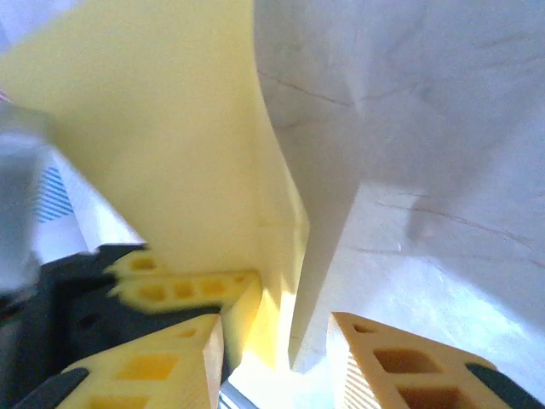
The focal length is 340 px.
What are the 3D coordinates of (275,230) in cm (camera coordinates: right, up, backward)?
(0.3, -1.1, -14.3)

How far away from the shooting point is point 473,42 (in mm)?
73

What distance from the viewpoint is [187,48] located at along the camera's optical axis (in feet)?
0.422

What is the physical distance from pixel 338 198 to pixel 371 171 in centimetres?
1.8

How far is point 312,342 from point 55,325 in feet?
0.355

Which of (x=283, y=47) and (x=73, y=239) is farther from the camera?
(x=73, y=239)

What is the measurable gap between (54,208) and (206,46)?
0.566 meters

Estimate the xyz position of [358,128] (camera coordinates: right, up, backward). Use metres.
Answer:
(0.027, 0.024, -0.102)

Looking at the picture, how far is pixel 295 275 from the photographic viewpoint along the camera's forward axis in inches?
5.76

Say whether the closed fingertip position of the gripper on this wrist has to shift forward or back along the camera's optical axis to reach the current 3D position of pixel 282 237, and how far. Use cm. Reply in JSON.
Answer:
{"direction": "forward", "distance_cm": 4.9}

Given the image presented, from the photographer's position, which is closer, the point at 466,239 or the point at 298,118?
the point at 466,239

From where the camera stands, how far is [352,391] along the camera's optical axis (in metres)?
0.068

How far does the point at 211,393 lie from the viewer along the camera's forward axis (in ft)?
0.268

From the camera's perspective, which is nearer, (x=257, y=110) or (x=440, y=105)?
(x=440, y=105)

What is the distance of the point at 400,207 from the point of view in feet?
0.329

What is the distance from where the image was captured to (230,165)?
140mm

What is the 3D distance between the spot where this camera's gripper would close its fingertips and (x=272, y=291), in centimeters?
6.2

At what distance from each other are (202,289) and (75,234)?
573 millimetres

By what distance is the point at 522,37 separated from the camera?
2.63 inches

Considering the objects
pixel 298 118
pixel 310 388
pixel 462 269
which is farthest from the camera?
pixel 310 388

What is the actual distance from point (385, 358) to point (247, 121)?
0.098 meters

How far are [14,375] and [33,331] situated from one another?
14 millimetres

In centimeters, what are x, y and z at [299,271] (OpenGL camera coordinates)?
(1.3, -2.8, -14.5)

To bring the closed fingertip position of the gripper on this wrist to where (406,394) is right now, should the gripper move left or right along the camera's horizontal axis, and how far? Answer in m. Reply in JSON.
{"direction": "right", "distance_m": 0.023}

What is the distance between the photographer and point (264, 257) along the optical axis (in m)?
0.150

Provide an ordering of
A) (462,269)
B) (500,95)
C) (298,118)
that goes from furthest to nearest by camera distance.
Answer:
(298,118) > (462,269) > (500,95)

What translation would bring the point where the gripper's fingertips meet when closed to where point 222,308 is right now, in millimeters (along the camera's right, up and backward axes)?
(-18, -2, -27)
